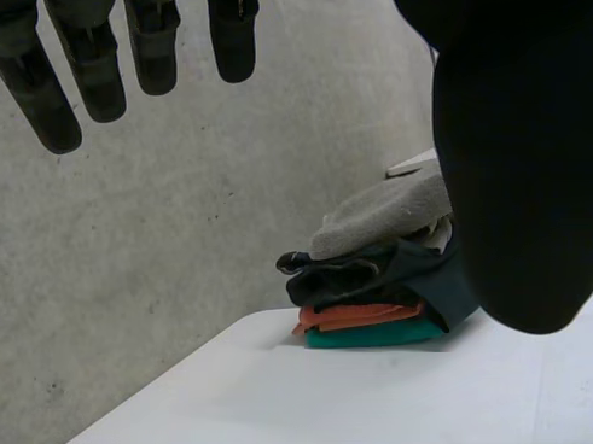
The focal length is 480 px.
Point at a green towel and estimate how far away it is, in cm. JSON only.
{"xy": [419, 328], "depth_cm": 58.0}
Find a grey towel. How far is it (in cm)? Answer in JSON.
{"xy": [403, 204], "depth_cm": 54.5}
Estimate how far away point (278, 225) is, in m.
1.12
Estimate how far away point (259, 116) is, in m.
1.12
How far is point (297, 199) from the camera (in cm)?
120.2
